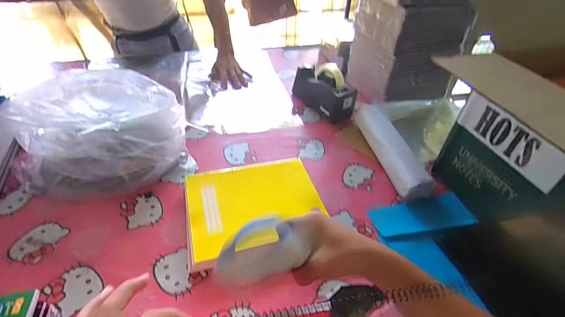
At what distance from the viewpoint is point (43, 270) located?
508mm

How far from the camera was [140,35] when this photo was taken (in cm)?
113.2

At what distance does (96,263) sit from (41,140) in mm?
247

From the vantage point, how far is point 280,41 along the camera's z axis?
188.2 centimetres

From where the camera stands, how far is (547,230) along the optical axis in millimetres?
506

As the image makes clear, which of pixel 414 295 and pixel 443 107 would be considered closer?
pixel 414 295

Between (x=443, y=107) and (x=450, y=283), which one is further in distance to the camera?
(x=443, y=107)

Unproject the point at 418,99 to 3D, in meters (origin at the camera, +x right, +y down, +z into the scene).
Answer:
(0.455, -0.198, 1.038)

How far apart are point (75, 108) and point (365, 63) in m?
0.79

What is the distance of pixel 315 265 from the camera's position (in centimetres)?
32.5

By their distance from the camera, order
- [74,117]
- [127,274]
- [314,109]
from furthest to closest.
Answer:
1. [314,109]
2. [74,117]
3. [127,274]

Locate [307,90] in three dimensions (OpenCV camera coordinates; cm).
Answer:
(7.5, -20.2, 91.4)

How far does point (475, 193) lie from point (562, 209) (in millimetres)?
160

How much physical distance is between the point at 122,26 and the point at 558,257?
52.11 inches

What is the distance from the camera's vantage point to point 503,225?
0.59m

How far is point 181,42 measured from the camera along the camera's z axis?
1223 millimetres

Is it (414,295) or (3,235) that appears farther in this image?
(3,235)

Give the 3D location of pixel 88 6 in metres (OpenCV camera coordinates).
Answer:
(-0.927, -0.728, 1.476)

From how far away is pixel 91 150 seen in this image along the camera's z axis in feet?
1.92

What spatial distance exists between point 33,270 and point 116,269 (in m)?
0.13

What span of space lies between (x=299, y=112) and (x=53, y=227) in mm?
651

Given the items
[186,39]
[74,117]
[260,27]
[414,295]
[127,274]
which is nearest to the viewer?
[414,295]

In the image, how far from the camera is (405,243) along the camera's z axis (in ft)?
1.89
